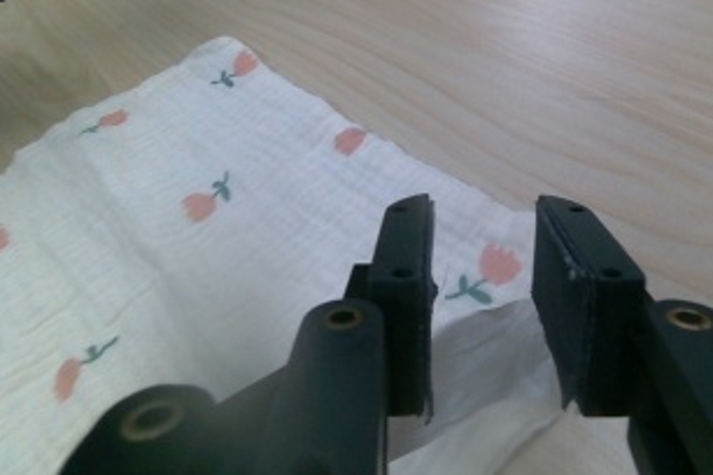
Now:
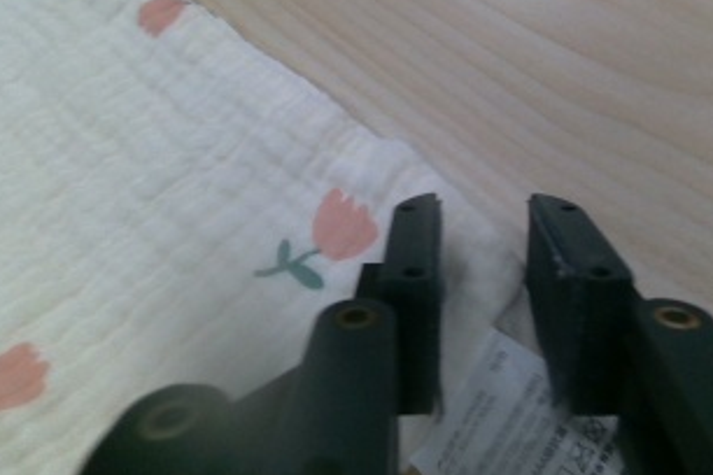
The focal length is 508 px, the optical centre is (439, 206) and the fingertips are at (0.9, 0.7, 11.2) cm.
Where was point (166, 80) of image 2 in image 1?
[360, 183]
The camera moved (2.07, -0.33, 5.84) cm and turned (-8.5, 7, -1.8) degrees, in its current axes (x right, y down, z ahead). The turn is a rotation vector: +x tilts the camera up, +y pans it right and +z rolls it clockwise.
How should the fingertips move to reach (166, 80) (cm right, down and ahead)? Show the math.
Same point in image 1: (360, 183)
Lens distortion: small
Without the rotation = (360, 183) rotated by (8.5, -7, 1.8) degrees = (295, 101)
Parallax in x = 295 - 166 = 129 px
Pixels from centre = 295 - 439 = -144 px
Depth = (focal length * move right - pixels from centre * move ahead) / parallax = (508 * 2.07 - (-144) * 5.84) / 129 = (1051.56 - (-840.96)) / 129 = 1892.52 / 129 = 14.7 cm
Right of the camera = (x - centre x) * depth / focal length = (166 - 439) * 14.7 / 508 = -7.9 cm
Down from the camera = (y - centre y) * depth / focal length = (80 - 206) * 14.7 / 508 = -3.6 cm
From the fingertips = (right, down, depth) - fingertips = (-7.9, -3.6, 14.7) - (0.9, 0.7, 11.2) = (-8.8, -4.3, 3.5) cm
If I closed now, would that point be between the fingertips? no
